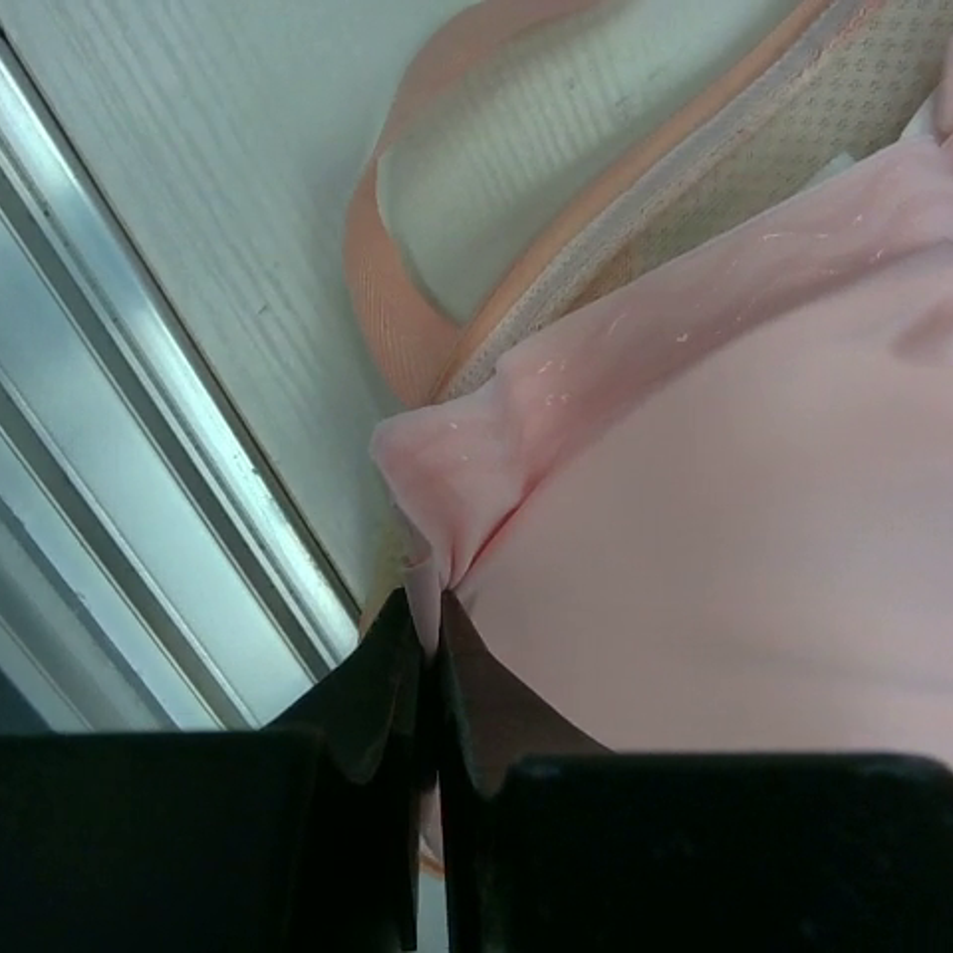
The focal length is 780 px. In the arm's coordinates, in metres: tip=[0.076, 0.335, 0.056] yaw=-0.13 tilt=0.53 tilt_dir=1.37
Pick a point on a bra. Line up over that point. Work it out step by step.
Bra: at (735, 499)
Going straight down, the gripper lands at: (422, 530)
Error right in the picture ≈ 0.073 m
Error up in the picture ≈ 0.005 m
Picture right, in the arm's axes = (cos(yaw), sin(yaw)) = (cos(-0.13), sin(-0.13)) = (0.992, -0.130)
Picture up, in the arm's axes = (-sin(yaw), cos(yaw)) = (0.130, 0.992)
Move = error right × picture right + error up × picture up = 0.073 × (0.992, -0.130) + 0.005 × (0.130, 0.992) = (0.073, -0.005) m
Goal = tip + move = (0.076, 0.335) + (0.073, -0.005) = (0.149, 0.330) m
Length of the move = √(0.073² + (-0.005)²) = 0.073 m
Lined up already (within 0.02 m)? 0.073 ≥ 0.02, so no
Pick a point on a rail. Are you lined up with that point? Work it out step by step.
Rail: at (80, 400)
Going straight down, the gripper lands at: (422, 530)
Error right in the picture ≈ -0.078 m
Error up in the picture ≈ 0.026 m
Picture right, in the arm's axes = (cos(yaw), sin(yaw)) = (cos(-0.13), sin(-0.13)) = (0.992, -0.130)
Picture up, in the arm's axes = (-sin(yaw), cos(yaw)) = (0.130, 0.992)
Move = error right × picture right + error up × picture up = -0.078 × (0.992, -0.130) + 0.026 × (0.130, 0.992) = (-0.074, 0.036) m
Goal = tip + move = (0.076, 0.335) + (-0.074, 0.036) = (0.002, 0.371) m
Length of the move = √((-0.074)² + 0.036²) = 0.082 m
Lined up (within 0.02 m)? 0.082 ≥ 0.02, so no
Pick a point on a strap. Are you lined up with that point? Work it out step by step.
Strap: at (366, 239)
Going straight down, the gripper lands at: (422, 530)
Error right in the picture ≈ -0.011 m
Error up in the picture ≈ 0.061 m
Picture right, in the arm's axes = (cos(yaw), sin(yaw)) = (cos(-0.13), sin(-0.13)) = (0.992, -0.130)
Picture up, in the arm's axes = (-sin(yaw), cos(yaw)) = (0.130, 0.992)
Move = error right × picture right + error up × picture up = -0.011 × (0.992, -0.130) + 0.061 × (0.130, 0.992) = (-0.003, 0.062) m
Goal = tip + move = (0.076, 0.335) + (-0.003, 0.062) = (0.073, 0.397) m
Length of the move = √((-0.003)² + 0.062²) = 0.062 m
Lined up (within 0.02 m)? 0.062 ≥ 0.02, so no
